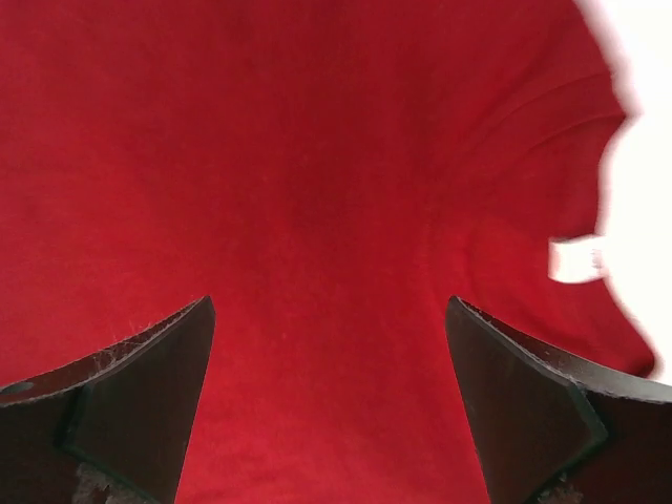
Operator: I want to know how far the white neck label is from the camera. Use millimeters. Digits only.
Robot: 207
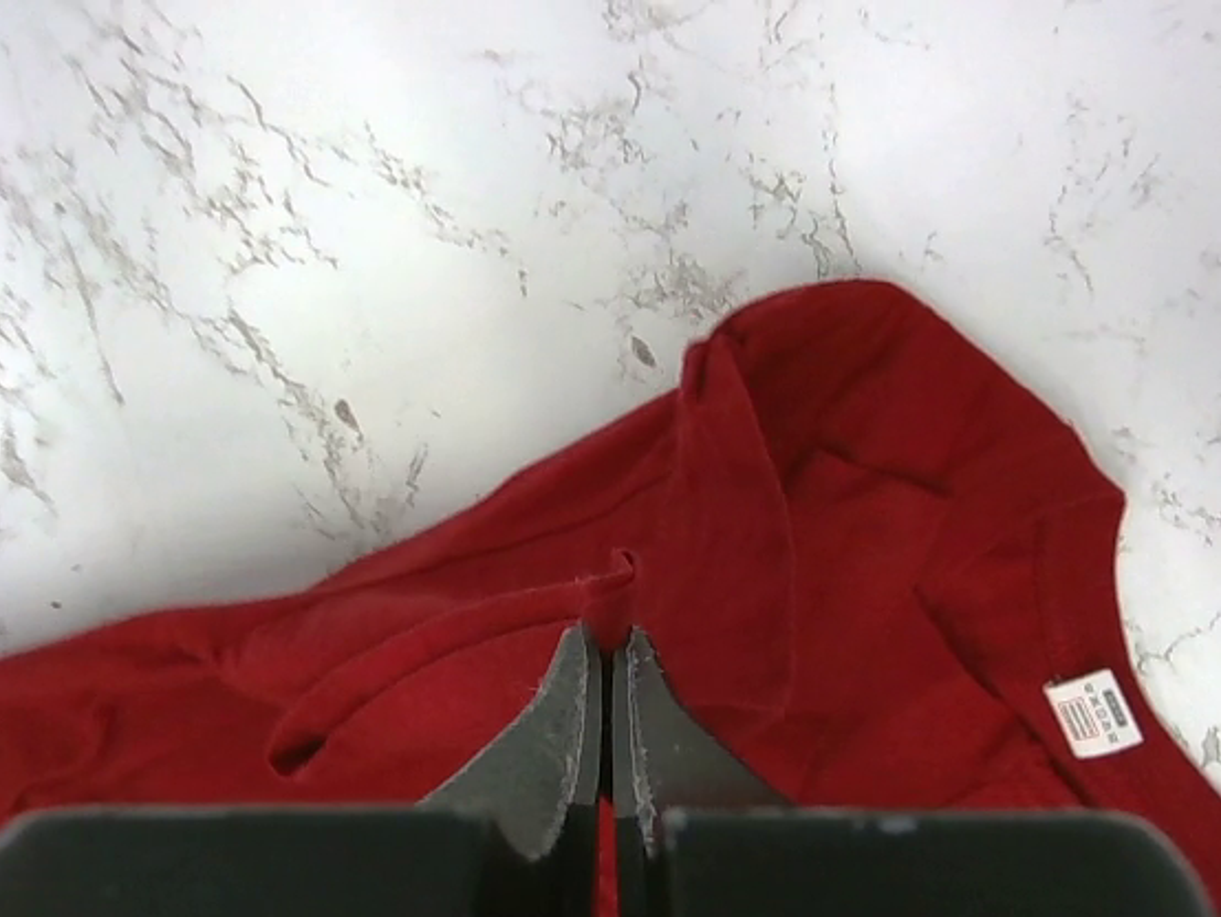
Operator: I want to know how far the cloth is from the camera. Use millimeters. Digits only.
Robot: 289
